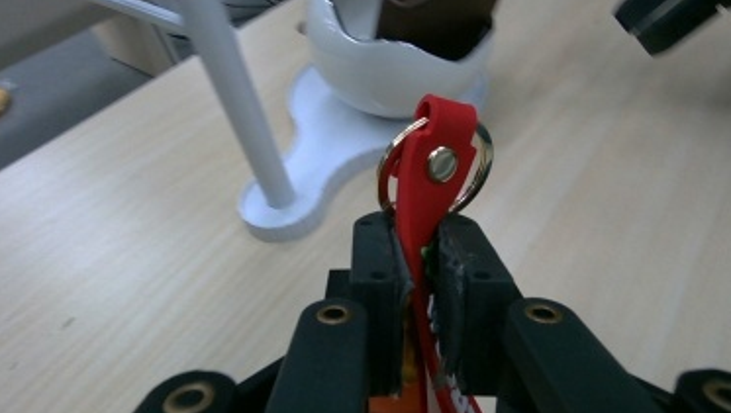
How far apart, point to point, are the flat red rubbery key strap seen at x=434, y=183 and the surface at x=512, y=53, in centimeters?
Around 34.9 cm.
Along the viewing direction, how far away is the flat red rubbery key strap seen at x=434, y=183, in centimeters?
9.8 cm or so.
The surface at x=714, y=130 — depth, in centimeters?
Depth: 29.8 cm.
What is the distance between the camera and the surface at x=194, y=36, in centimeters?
Roughly 19.8 cm from the viewpoint.
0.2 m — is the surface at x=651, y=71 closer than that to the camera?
No.
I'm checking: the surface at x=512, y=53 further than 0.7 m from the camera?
No.
